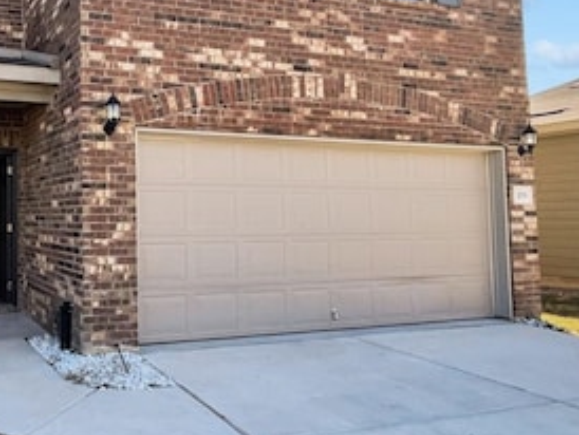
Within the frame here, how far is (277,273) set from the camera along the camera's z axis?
329 inches

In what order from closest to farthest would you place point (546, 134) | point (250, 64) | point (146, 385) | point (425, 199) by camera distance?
point (146, 385), point (250, 64), point (425, 199), point (546, 134)

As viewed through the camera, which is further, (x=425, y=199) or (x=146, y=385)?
(x=425, y=199)

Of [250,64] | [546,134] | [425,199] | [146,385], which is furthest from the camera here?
[546,134]

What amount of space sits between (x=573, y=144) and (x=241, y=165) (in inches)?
331

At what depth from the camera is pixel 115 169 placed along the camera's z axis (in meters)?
7.13

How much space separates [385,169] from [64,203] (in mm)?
3835

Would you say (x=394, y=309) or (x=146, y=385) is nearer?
(x=146, y=385)

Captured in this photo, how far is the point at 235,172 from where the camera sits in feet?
26.3

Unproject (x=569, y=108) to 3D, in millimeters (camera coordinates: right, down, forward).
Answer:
(5143, -2123, 15064)

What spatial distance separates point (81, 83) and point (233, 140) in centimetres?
183

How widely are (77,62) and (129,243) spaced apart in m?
1.88

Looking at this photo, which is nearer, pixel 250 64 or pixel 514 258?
pixel 250 64

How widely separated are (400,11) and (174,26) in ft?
9.94

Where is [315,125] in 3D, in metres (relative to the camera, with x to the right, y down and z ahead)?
(0.28, -1.04, 8.44)

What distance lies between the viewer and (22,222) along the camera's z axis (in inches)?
360

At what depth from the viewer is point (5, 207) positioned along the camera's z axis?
385 inches

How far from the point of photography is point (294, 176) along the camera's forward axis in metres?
8.45

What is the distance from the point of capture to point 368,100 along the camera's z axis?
28.9 feet

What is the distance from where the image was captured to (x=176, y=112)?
7.48 m

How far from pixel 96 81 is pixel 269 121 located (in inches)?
79.9

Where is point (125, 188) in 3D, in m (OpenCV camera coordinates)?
(-1.61, -0.27, 7.20)

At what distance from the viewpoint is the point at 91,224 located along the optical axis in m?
6.99
